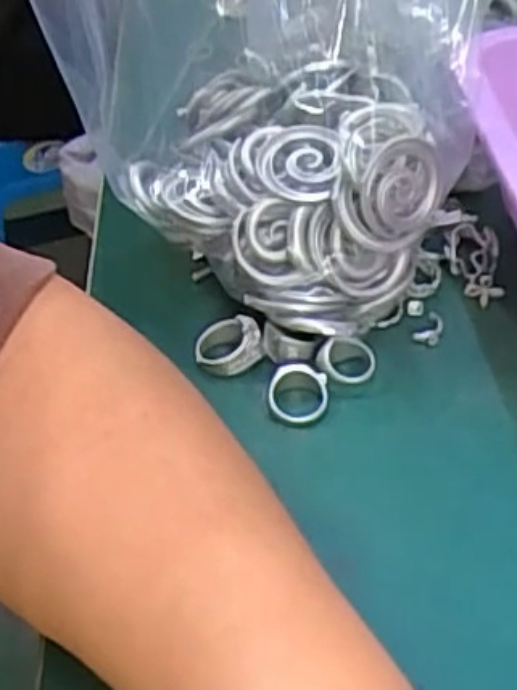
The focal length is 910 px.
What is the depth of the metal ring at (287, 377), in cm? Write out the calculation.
Edges: (297, 363), (297, 426)
True size: about 2.5 cm
Size in the image = 426 - 363 = 63 px
Depth = focal length * true size / size in the image = 910 * 2.5 / 63 = 36.1 cm
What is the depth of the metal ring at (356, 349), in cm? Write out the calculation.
Edges: (315, 361), (376, 361)
True size: about 2.4 cm
Size in the image = 376 - 315 = 61 px
Depth = focal length * true size / size in the image = 910 * 2.4 / 61 = 35.8 cm
